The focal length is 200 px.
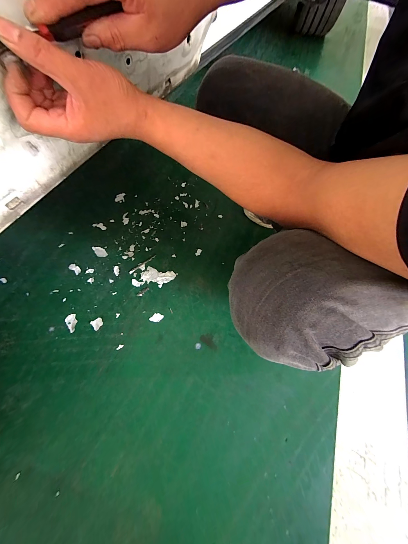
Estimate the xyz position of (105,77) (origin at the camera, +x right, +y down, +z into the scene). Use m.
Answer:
(-0.103, -0.202, 0.210)

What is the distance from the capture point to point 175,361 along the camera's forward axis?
0.532 meters

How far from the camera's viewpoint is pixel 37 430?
46.1 centimetres

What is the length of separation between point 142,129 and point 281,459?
67.8 centimetres

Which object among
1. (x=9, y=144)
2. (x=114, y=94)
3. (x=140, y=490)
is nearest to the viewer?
(x=114, y=94)

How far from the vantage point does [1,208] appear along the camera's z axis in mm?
299

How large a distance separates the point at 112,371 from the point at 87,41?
598 millimetres

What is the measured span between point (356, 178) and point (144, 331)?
545mm

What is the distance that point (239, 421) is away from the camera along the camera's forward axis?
475 mm

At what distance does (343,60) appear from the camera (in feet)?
3.721

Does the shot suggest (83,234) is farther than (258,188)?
Yes

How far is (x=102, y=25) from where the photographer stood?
0.668 ft

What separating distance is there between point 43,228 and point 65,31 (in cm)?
62.3

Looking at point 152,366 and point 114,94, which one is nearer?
point 114,94

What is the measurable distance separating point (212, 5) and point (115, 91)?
143 mm

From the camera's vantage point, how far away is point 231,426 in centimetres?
47.2

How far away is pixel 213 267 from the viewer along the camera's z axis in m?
0.634

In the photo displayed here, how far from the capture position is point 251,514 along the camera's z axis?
419mm

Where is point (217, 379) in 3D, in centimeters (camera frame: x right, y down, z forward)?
(3.4, 27.3, 51.5)

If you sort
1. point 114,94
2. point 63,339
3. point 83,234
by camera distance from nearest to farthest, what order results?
1. point 114,94
2. point 63,339
3. point 83,234

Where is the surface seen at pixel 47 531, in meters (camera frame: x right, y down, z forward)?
(-0.311, 0.516, 0.402)

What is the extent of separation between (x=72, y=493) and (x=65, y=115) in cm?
67.4

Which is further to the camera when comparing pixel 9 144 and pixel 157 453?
pixel 157 453
